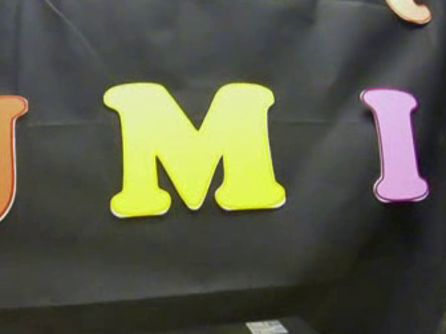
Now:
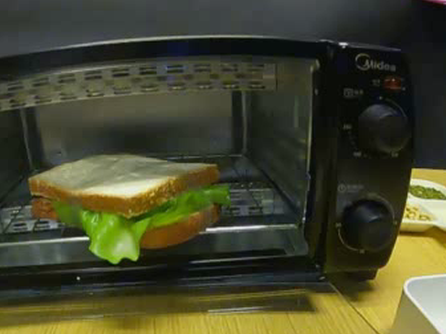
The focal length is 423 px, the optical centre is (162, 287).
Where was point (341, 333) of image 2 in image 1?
out of view
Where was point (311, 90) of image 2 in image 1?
out of view
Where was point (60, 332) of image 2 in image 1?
out of view
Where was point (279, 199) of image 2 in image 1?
out of view
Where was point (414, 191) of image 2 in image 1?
out of view
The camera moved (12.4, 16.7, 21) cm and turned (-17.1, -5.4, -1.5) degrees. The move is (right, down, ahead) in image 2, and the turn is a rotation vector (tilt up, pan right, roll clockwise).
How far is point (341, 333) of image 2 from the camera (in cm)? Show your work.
Match in image 1: out of view, so can't triangulate
Depth by eye ~ 26.8 cm
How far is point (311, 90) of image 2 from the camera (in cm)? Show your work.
Match in image 1: out of view, so can't triangulate
Depth by eye ~ 23.1 cm
